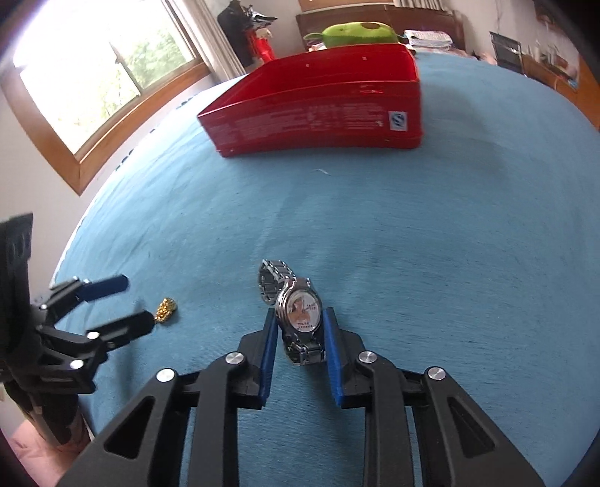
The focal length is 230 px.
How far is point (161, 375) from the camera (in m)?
0.06
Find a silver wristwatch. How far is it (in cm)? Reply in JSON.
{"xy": [299, 308], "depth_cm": 11.4}
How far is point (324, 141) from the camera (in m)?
0.21
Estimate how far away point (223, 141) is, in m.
0.24
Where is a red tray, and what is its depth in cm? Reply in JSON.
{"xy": [351, 95], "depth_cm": 15.5}
